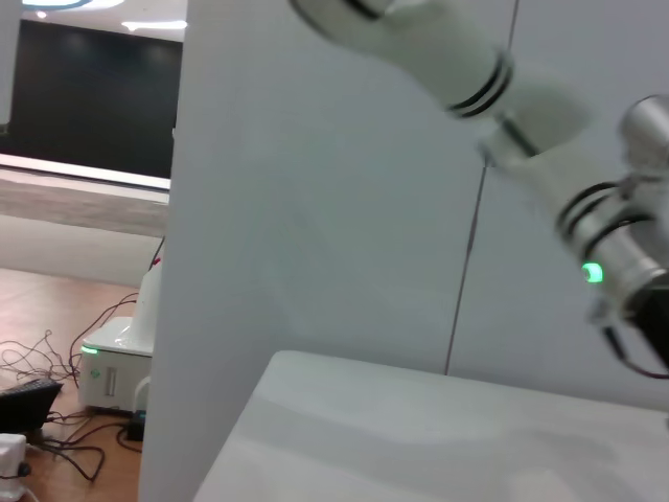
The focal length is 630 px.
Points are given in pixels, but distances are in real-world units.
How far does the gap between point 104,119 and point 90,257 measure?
186.9 cm

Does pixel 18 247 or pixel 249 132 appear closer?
pixel 249 132

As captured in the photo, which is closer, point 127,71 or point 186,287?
point 186,287

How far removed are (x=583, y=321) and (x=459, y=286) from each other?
5.99 inches

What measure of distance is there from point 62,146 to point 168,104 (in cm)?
96.4

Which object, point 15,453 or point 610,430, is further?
point 15,453

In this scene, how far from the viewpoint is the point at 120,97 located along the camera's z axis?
16.584ft

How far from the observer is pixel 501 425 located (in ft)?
2.124

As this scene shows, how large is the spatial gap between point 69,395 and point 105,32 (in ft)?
12.016

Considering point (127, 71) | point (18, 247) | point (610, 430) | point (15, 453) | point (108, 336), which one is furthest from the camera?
point (127, 71)

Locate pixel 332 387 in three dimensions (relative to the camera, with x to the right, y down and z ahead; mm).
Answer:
(-9, 142, 668)

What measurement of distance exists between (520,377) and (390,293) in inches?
7.41

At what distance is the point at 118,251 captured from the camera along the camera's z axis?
12.678 ft

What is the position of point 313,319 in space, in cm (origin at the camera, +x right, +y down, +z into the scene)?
(-3.5, 8.2, 77.7)

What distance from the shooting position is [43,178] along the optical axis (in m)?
5.440

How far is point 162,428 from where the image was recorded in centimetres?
81.8

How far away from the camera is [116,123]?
5.105 meters

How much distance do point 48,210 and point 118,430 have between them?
3027 mm

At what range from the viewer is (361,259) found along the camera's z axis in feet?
2.495

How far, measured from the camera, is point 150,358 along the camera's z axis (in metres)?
1.949

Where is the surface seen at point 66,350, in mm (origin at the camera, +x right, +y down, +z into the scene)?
(-1067, 379, 2480)

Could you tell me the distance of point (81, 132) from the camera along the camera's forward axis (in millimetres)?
5136

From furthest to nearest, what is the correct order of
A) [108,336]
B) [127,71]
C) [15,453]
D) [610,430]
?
[127,71] → [108,336] → [15,453] → [610,430]
